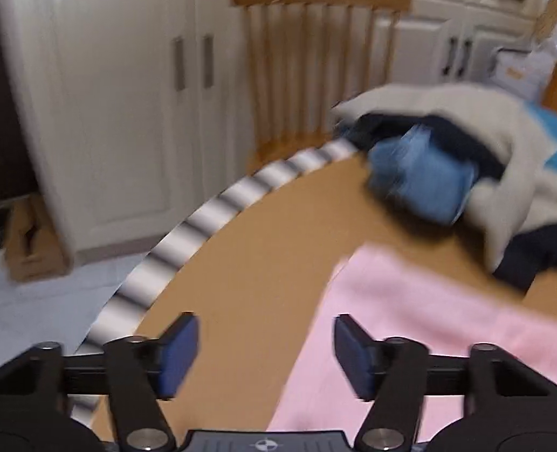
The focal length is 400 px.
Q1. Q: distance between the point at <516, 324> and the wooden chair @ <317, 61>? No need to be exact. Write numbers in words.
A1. eight hundred thirty-eight millimetres

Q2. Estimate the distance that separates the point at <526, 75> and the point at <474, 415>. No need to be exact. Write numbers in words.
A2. one thousand two hundred forty-seven millimetres

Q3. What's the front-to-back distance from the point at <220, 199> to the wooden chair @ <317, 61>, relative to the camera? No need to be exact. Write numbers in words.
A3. five hundred sixty-seven millimetres

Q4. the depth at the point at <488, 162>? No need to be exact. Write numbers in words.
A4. three hundred forty-eight millimetres

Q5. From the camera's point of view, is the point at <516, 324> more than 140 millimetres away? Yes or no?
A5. yes

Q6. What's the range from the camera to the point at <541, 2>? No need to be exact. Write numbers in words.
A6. one thousand ninety-seven millimetres

